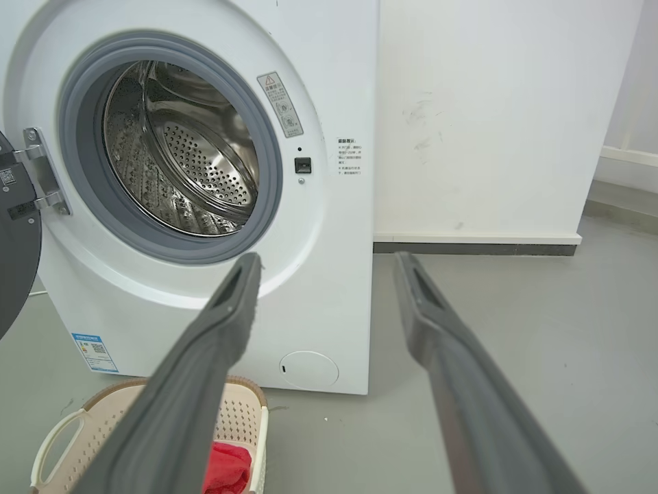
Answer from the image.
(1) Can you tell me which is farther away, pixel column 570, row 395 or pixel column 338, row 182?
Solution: Looks like pixel column 570, row 395.
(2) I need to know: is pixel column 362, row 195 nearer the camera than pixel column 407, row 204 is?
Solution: Yes
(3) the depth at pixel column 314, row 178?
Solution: I'd say 47.2 cm.
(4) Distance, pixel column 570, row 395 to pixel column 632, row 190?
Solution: Estimated: 120.4 cm.
